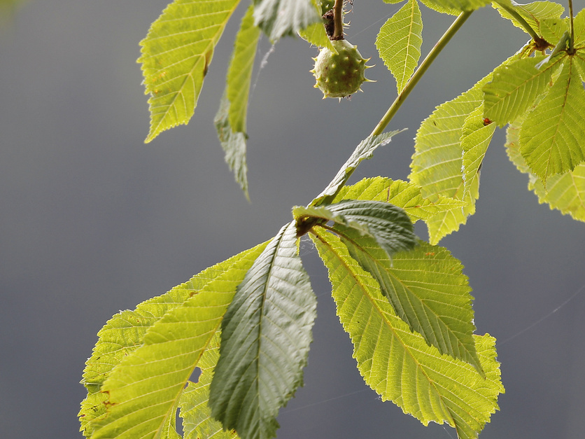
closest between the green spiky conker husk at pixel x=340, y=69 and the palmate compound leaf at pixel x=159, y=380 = the palmate compound leaf
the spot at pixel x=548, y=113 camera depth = 65 centimetres
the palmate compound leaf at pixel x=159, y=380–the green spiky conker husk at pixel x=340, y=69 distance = 24 centimetres
